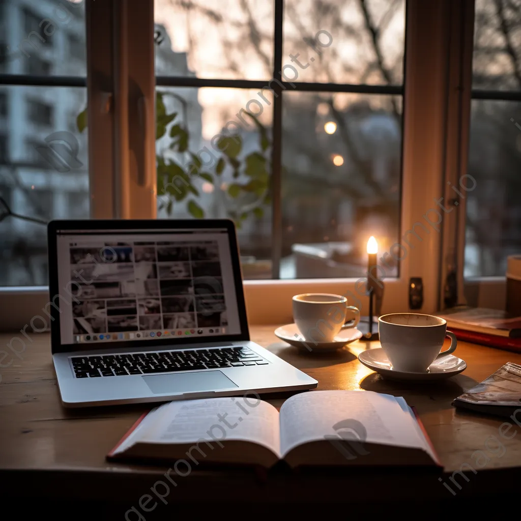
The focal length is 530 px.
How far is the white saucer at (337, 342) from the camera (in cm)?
112.9
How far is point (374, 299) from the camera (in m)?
1.294
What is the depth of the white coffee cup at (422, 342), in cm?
89.1
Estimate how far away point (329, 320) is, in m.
1.098
